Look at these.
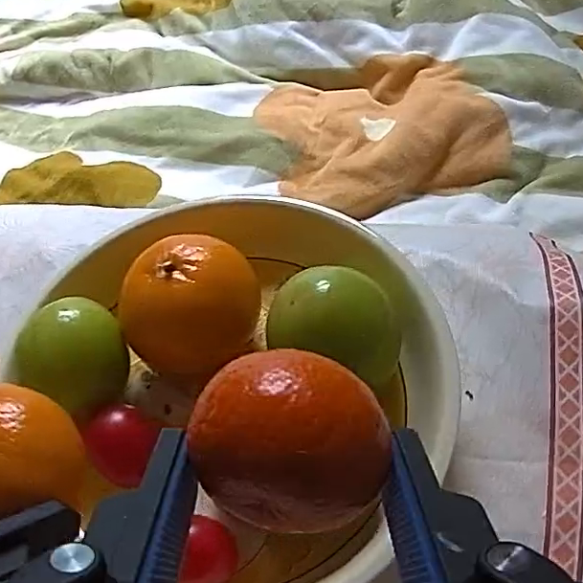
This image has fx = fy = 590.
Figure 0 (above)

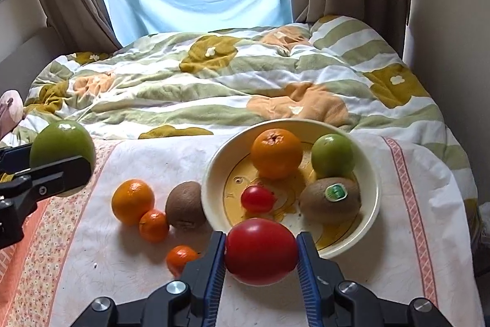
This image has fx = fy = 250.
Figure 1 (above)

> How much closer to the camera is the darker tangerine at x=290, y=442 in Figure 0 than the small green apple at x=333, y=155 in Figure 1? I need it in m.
0.17 meters
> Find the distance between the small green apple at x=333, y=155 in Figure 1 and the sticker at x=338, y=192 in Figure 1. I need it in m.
0.05 meters
